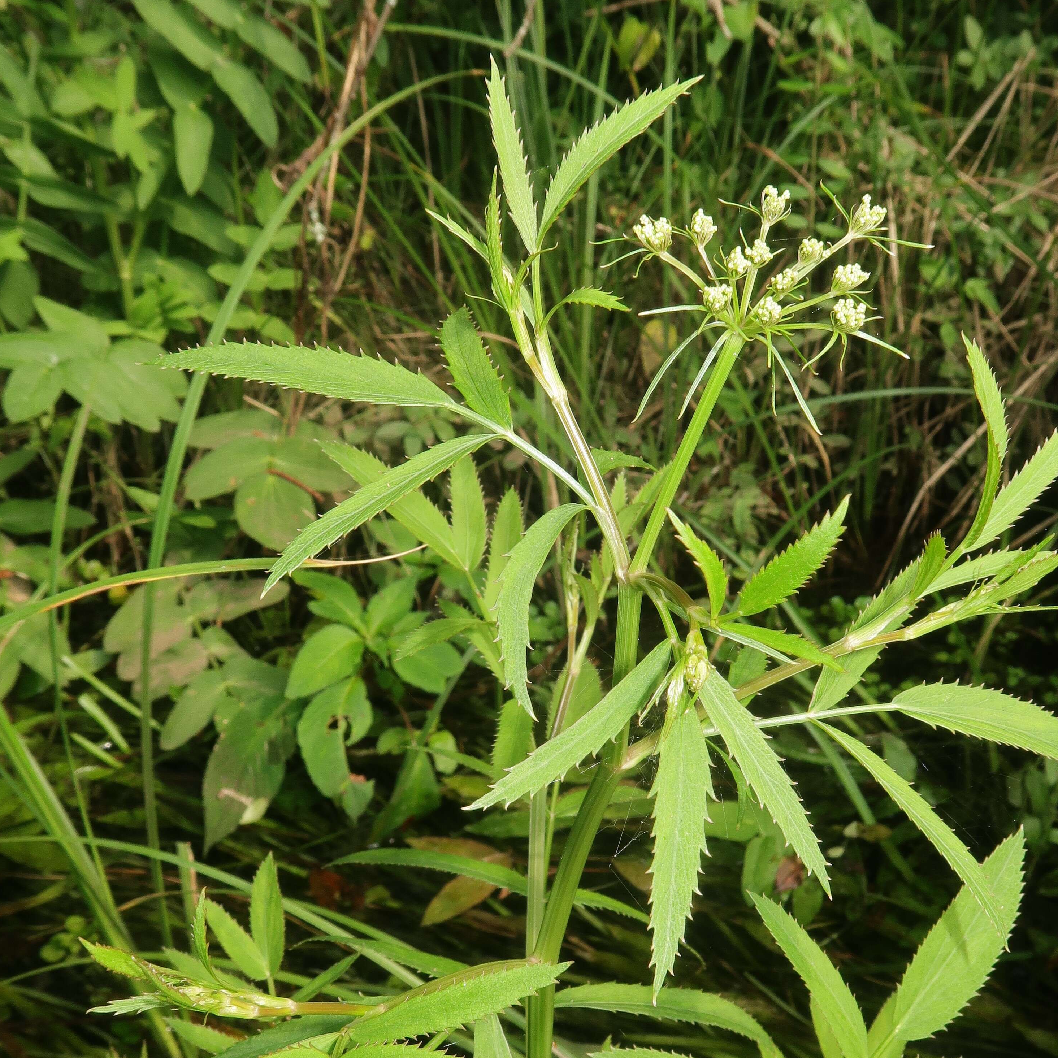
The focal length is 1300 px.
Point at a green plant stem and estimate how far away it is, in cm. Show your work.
Location: (687, 449)
Edge pixels: (634, 575), (737, 334)
Apparent size = √((737 − 634)² + (575 − 334)²) = 262 px
Real size ≈ 6.1 cm
Distance = focal length × real size / apparent size = 1300 × 6.1 / 262 = 30.3 cm
